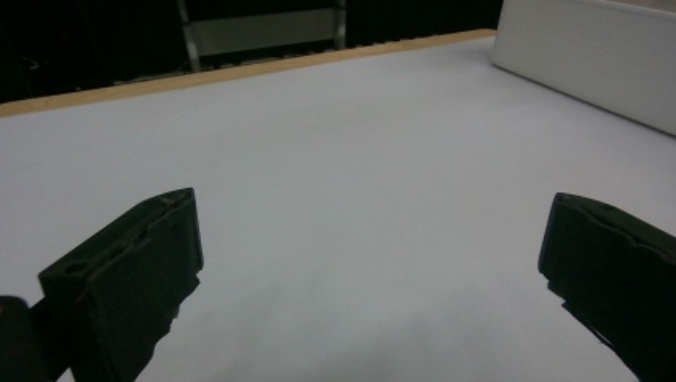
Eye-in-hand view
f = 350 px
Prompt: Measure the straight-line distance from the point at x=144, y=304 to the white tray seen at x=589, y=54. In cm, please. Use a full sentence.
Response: Going straight from the point at x=144, y=304 to the white tray seen at x=589, y=54 covers 43.9cm.

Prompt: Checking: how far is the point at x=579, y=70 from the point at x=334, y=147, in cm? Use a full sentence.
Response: A string stretched from the point at x=579, y=70 to the point at x=334, y=147 would measure 28.3cm.

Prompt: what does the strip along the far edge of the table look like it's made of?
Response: light wood

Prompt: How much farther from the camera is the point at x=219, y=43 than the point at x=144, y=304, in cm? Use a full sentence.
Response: Behind the point at x=144, y=304, at a greater camera distance, sits the point at x=219, y=43, by 153.9cm.

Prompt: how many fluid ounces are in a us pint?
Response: there are 16 fluid ounces in a us pint.

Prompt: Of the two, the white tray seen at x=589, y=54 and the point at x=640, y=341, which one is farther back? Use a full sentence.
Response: Of the white tray seen at x=589, y=54 and the point at x=640, y=341, the one sitting further away is the white tray seen at x=589, y=54.

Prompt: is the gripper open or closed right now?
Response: the gripper is open.

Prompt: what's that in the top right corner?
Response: a white box or tray

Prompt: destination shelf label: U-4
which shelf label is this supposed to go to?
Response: U-4

